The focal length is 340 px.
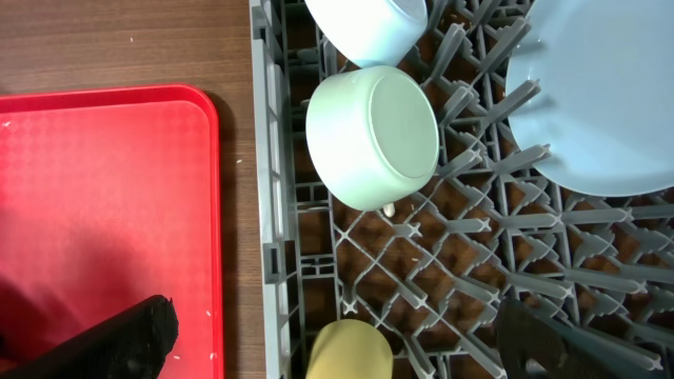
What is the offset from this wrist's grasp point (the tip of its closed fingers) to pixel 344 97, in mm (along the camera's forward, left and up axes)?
(146, -8, 99)

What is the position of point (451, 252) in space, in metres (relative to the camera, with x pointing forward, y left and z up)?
(0.332, -0.115, -0.062)

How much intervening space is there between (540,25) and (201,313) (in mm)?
412

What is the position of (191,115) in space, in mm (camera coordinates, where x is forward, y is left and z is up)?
(367, 154, 79)

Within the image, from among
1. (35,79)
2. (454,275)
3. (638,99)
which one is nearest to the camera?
(638,99)

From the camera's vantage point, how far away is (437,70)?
12.92 inches

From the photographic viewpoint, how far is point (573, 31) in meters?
0.277

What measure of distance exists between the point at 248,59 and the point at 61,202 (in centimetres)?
25.2

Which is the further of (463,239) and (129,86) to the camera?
(129,86)

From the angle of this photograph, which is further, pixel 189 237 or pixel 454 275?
pixel 189 237

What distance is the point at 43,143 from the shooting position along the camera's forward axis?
14.56 inches

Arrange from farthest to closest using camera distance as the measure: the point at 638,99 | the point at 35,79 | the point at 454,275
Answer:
the point at 35,79 > the point at 454,275 > the point at 638,99

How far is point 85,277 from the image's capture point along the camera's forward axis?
0.351m

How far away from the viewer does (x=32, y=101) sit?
1.199 feet

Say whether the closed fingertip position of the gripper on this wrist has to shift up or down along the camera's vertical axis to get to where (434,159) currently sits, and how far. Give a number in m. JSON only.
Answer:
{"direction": "up", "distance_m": 0.058}

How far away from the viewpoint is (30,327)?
1.137ft

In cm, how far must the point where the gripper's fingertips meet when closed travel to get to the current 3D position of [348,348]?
19.5

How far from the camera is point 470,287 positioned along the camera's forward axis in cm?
28.1

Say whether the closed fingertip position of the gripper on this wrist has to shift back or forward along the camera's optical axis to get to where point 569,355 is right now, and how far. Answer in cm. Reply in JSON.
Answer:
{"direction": "back", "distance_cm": 2.8}

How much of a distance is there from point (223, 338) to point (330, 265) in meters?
0.124

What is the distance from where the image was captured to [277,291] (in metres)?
0.249

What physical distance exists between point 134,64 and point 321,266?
0.306m

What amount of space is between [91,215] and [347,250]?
0.273m

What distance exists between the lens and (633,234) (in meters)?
0.316

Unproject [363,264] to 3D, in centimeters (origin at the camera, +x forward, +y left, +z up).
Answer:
(33.2, -2.9, -7.4)

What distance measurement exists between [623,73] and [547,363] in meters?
0.271

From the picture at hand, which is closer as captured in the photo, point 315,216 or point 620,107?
point 620,107
